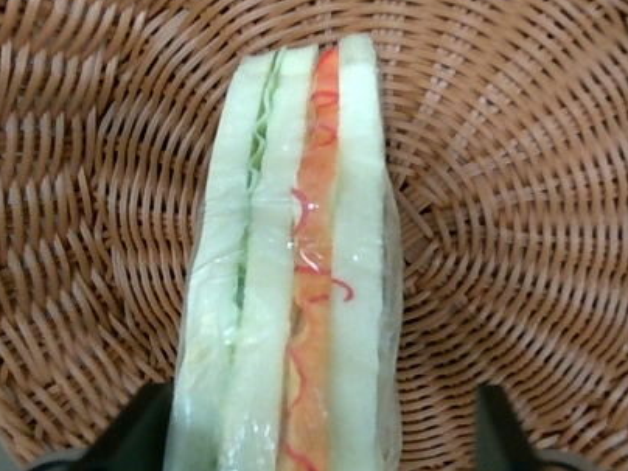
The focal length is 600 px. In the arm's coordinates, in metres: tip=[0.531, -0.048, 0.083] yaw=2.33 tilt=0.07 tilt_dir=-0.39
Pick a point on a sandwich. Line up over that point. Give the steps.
Sandwich: pixel (288, 327)
Spot straight below the gripper: (327, 401)
Error right in the picture ~ -0.008 m
Error up in the picture ~ 0.027 m
Picture right, in the arm's axes = (cos(yaw), sin(yaw)) = (cos(2.33), sin(2.33)) = (-0.688, 0.725)
Picture up, in the arm's axes = (-sin(yaw), cos(yaw)) = (-0.725, -0.688)
Move = error right * picture right + error up * picture up = -0.008 * (-0.688, 0.725) + 0.027 * (-0.725, -0.688) = (-0.014, -0.024) m
Target = tip + move = (0.531, -0.048) + (-0.014, -0.024) = (0.517, -0.072) m
Distance to move = sqrt((-0.014)**2 + (-0.024)**2) = 0.028 m
Lined up to begin with (within 0.02 m)? 0.028 >= 0.02, so no
